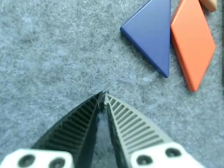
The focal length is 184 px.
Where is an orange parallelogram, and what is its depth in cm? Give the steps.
Position in the image: (192, 39)
Edge pixels: (172, 44), (210, 31)
Span in the image = sqrt((210 - 172)^2 + (44 - 31)^2) = 40 px
Real span: about 2.7 cm
Depth = focal length * real span / span in the image = 184 * 2.7 / 40 = 12.4 cm
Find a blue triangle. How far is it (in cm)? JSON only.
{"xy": [151, 37], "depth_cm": 12.5}
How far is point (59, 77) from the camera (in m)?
0.13
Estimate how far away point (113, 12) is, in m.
0.13
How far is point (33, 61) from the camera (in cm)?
13.0
